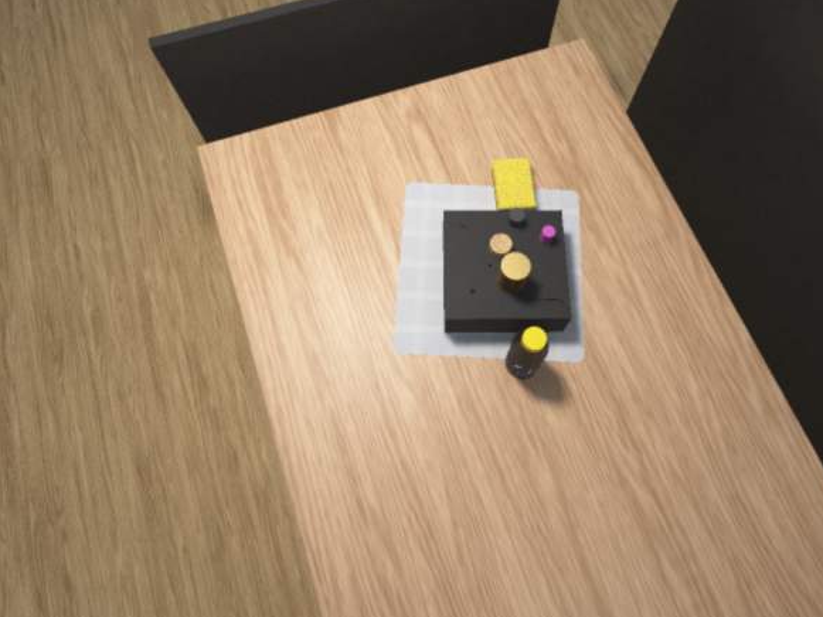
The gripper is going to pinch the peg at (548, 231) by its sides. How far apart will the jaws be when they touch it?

1.8 cm

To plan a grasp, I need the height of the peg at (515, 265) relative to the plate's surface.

5.4 cm

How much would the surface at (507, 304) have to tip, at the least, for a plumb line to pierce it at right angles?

0 degrees

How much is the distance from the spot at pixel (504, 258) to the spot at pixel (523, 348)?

12.5 cm

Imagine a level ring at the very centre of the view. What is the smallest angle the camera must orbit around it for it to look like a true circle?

19 degrees

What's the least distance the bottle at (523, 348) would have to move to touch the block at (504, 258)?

2.1 cm

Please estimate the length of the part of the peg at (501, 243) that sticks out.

1.3 cm

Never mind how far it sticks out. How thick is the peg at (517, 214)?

2.3 cm

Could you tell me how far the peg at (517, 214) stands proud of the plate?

2.1 cm

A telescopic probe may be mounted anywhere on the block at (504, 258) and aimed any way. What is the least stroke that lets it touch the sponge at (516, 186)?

2.0 cm

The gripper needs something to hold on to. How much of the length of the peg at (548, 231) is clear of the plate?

2.4 cm

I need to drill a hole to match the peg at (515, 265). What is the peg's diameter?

4.0 cm

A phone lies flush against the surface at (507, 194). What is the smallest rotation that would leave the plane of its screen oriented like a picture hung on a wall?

90 degrees

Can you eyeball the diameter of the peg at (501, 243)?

3.1 cm

